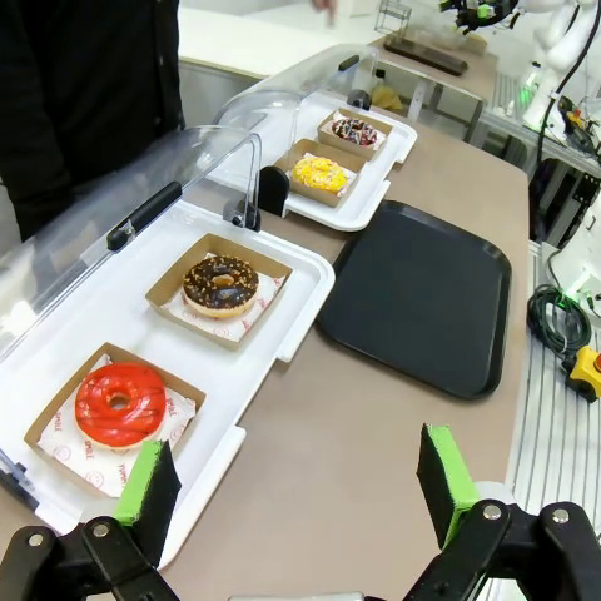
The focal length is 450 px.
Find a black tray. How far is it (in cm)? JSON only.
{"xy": [417, 301], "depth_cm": 60.7}
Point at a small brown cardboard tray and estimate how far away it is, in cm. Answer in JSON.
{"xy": [167, 287], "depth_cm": 53.1}
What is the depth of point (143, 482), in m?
0.112
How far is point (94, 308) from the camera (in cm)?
52.0
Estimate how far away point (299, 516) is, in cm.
40.5
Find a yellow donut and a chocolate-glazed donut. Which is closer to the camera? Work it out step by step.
Yellow donut: pixel (317, 172), depth ≈ 71.7 cm
Chocolate-glazed donut: pixel (219, 287), depth ≈ 53.6 cm
Depths: 53.6 < 71.7
Closer: chocolate-glazed donut
